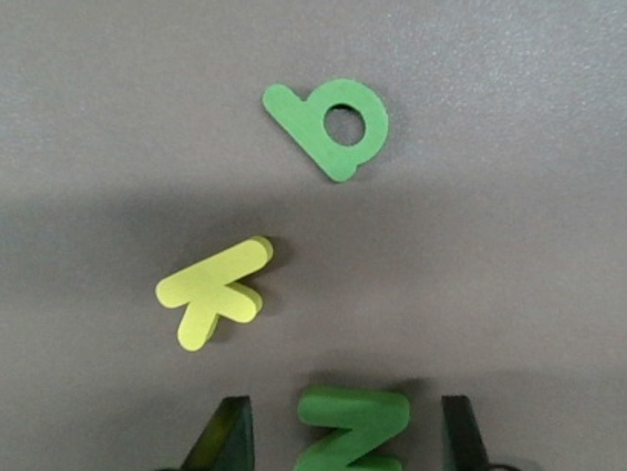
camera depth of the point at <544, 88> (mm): 155
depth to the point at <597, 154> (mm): 155
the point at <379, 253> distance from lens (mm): 168
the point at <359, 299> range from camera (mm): 170
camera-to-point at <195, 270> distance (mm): 167
